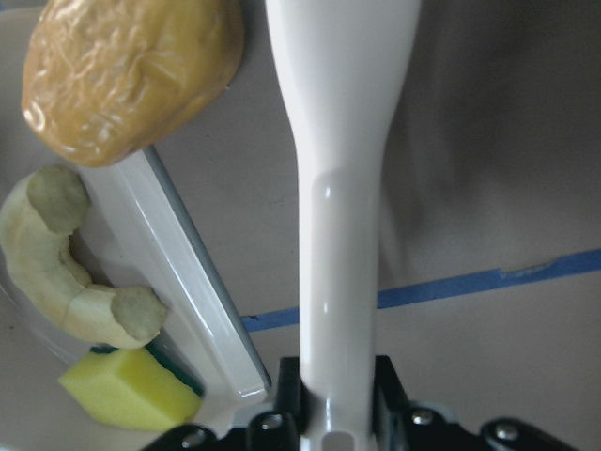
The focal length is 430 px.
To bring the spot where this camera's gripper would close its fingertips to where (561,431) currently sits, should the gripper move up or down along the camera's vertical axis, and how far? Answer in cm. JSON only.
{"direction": "down", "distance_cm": 4.1}

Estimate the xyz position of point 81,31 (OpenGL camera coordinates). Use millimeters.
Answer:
(-74, 63, -143)

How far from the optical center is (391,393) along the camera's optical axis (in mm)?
130

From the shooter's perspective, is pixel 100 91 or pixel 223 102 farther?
pixel 223 102

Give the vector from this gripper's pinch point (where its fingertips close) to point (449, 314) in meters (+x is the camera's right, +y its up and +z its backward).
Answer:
(0.054, 0.019, -0.036)

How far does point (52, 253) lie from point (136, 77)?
0.133 metres

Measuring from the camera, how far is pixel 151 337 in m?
0.244

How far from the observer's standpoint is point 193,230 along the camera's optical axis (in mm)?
209

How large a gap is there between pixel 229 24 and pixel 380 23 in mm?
63

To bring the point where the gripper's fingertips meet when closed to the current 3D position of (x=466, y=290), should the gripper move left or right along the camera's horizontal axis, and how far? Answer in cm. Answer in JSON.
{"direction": "right", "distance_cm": 5.9}

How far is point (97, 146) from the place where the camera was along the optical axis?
159 mm

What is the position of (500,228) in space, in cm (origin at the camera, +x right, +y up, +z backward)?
(7.7, -0.2, -17.1)

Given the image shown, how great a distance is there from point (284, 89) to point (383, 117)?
0.029 meters

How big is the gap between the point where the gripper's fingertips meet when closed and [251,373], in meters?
0.099

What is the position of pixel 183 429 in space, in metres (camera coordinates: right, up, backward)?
(-0.030, -0.050, -0.105)

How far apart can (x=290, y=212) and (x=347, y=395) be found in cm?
8.4

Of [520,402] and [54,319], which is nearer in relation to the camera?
[520,402]

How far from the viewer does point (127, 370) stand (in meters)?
0.244

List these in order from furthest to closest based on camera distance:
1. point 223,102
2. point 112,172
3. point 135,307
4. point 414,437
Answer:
1. point 135,307
2. point 112,172
3. point 223,102
4. point 414,437

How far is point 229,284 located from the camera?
219 mm

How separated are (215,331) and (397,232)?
117 mm

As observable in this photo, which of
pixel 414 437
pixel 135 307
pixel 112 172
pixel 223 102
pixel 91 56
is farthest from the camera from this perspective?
pixel 135 307

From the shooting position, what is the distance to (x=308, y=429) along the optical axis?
0.437 feet

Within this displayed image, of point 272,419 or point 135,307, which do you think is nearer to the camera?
point 272,419

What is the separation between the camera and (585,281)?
0.173m

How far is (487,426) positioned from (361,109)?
87mm

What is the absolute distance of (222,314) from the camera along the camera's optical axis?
23.0cm
